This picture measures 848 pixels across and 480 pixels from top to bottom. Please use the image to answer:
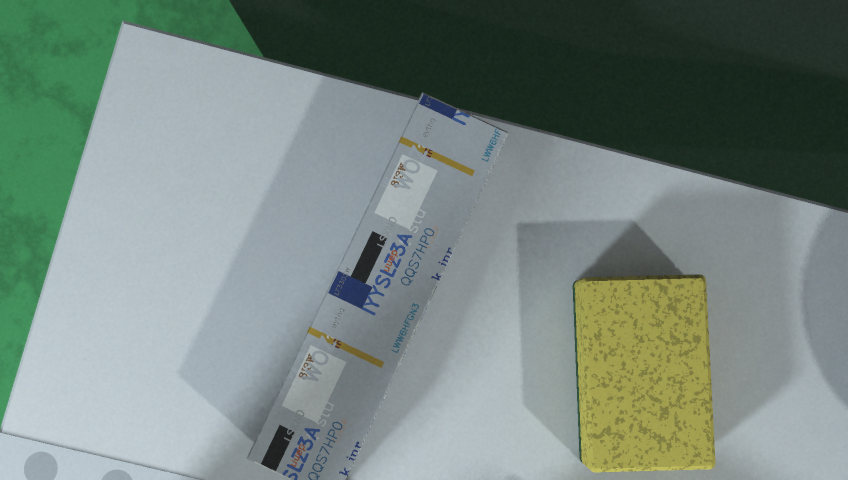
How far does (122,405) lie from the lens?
0.50 meters

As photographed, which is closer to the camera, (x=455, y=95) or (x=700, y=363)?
(x=700, y=363)

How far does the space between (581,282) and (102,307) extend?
24.3cm

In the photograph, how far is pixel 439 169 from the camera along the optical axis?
18.45 inches

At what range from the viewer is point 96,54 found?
1372 millimetres

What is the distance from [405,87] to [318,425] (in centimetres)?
46.5

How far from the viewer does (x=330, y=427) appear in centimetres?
45.8

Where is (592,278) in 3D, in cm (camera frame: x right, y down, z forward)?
(8.1, 1.9, 47.4)

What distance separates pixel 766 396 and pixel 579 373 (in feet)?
0.32

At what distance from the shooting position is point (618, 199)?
0.51 m

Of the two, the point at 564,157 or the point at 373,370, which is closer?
the point at 373,370

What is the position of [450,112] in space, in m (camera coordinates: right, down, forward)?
(0.013, -0.061, 0.471)

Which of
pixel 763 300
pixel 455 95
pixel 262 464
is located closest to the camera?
pixel 262 464

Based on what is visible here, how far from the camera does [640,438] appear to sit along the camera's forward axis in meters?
0.47

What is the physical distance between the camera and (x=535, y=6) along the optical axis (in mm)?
577

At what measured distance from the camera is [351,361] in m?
0.46

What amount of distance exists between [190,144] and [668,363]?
0.27m
